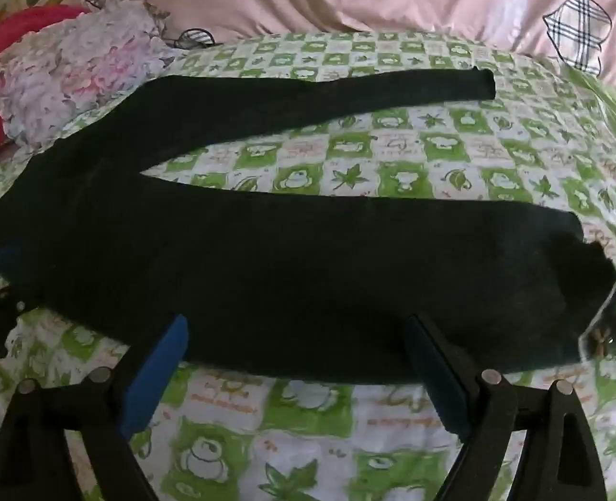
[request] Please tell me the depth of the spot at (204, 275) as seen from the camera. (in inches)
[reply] Around 6.3 inches
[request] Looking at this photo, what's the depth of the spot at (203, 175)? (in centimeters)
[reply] Around 24.4 centimeters
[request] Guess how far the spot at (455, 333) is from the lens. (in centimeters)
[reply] Around 11.5 centimeters
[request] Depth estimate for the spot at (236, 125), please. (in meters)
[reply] Around 0.273 meters
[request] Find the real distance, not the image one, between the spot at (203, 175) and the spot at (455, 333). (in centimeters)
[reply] Around 22.8 centimeters
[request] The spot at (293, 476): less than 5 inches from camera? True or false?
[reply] True
